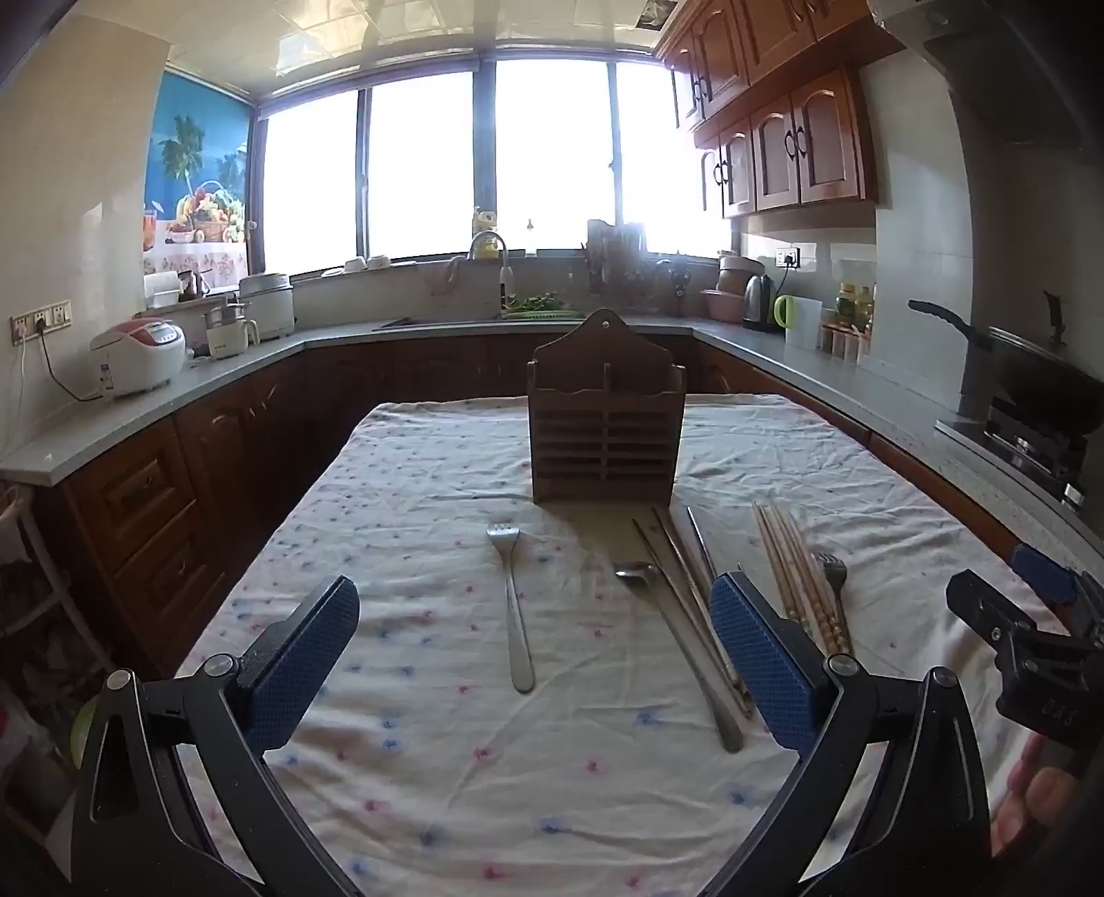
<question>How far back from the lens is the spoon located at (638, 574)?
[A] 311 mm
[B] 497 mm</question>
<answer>[A] 311 mm</answer>
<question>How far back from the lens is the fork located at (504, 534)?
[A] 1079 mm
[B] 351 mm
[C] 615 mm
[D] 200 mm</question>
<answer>[B] 351 mm</answer>
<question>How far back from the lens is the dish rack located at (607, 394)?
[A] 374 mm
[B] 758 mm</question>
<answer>[A] 374 mm</answer>
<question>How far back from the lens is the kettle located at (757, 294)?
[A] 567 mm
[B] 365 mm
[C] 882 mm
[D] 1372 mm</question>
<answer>[D] 1372 mm</answer>
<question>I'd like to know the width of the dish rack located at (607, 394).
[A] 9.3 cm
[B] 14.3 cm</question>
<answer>[B] 14.3 cm</answer>
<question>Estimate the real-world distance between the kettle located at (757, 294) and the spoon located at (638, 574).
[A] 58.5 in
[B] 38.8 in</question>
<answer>[A] 58.5 in</answer>
